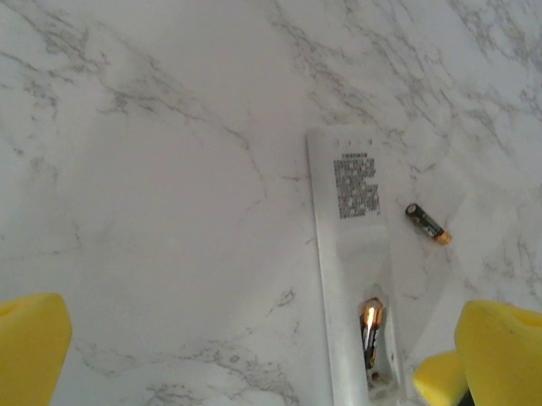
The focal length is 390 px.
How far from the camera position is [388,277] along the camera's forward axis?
242 millimetres

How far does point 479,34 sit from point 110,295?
0.35m

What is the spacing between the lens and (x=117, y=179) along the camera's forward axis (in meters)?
0.18

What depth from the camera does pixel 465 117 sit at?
1.045 ft

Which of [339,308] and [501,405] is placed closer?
[501,405]

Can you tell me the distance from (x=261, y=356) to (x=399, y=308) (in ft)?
0.36

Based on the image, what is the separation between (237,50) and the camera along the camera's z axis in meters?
0.22

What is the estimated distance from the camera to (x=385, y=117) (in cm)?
27.3

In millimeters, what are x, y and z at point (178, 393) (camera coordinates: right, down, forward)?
(-47, 97, 195)

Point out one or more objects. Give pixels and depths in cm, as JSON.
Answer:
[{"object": "tabletop", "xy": [143, 160], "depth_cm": 19.0}]

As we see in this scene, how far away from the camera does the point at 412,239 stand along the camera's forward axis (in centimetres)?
28.3

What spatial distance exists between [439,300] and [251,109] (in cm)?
20.2

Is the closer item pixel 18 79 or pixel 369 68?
pixel 18 79

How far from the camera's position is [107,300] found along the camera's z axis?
0.590 ft

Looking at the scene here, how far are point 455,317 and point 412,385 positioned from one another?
0.210 ft

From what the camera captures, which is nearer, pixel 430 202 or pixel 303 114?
pixel 303 114

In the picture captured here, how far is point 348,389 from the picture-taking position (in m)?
0.23

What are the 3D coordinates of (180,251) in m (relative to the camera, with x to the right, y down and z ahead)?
(-0.046, 0.025, 0.198)
